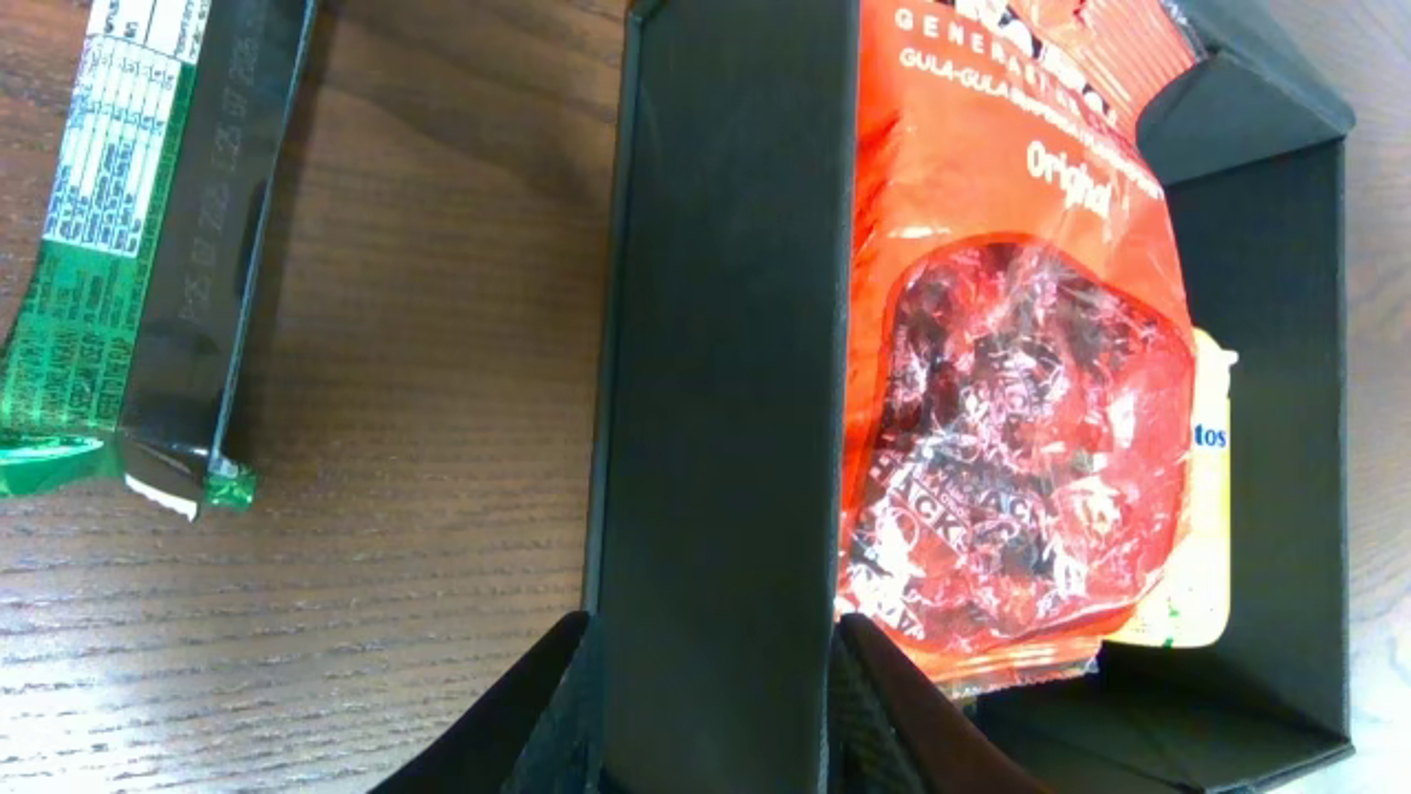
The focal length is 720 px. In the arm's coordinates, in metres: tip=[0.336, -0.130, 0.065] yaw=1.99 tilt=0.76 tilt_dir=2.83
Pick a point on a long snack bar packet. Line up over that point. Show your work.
Long snack bar packet: at (120, 356)
Where the gripper would land: (521, 570)
Offset right in the picture: about -0.070 m
Offset up in the picture: about 0.041 m
Picture right, in the arm's axes = (cos(yaw), sin(yaw)) = (cos(1.99), sin(1.99)) = (-0.407, 0.913)
Picture up, in the arm's axes = (-sin(yaw), cos(yaw)) = (-0.913, -0.407)
Move = offset right * picture right + offset up * picture up = -0.070 * (-0.407, 0.913) + 0.041 * (-0.913, -0.407) = (-0.009, -0.081) m
Goal = tip + move = (0.336, -0.130) + (-0.009, -0.081) = (0.327, -0.211) m
Length of the move = sqrt((-0.009)^2 + (-0.081)^2) = 0.081 m
Lined up before moving (within 0.02 m)? 0.081 >= 0.02, so no
